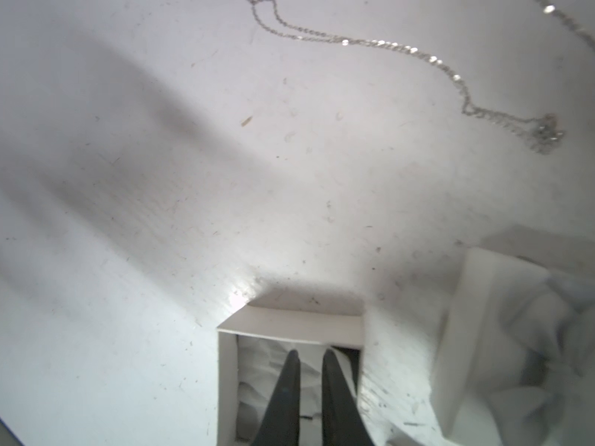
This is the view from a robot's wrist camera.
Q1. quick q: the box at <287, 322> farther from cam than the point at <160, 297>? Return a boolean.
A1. false

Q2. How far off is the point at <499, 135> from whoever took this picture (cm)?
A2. Roughly 12.3 cm.

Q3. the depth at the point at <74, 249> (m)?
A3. Depth: 0.188 m.

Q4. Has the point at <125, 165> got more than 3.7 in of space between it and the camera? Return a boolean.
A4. true

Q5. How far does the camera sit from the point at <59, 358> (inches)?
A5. Roughly 7.6 in.

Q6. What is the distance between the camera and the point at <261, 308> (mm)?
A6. Looks like 153 mm.

